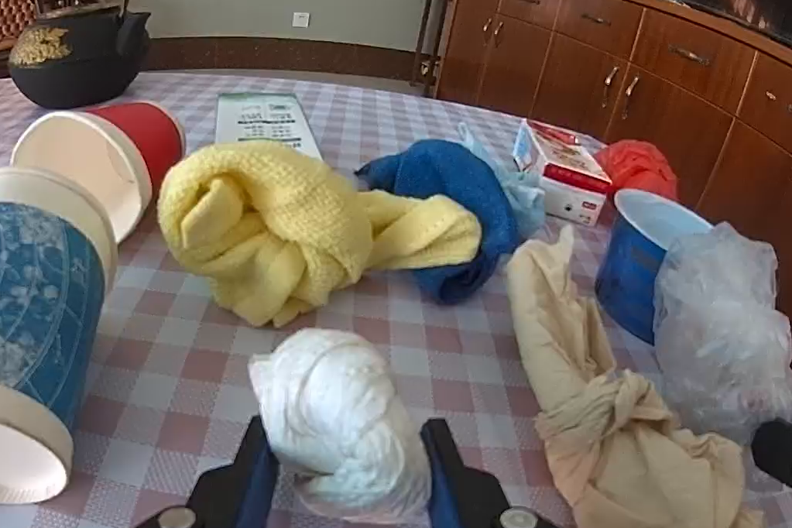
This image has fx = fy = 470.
Suppose the black teapot located at (77, 57) gets flicked horizontally so it crosses the whole picture before leaving. Does it go right or left?
Answer:
right
If a cord tied at the lens exactly reached the black teapot located at (77, 57), would it be too short for the white tissue located at (334, 417)?
Answer:
no
Suppose the planner mirrors the frame horizontally. Which side, left or right, holds the black teapot located at (77, 57)?
Answer:
right
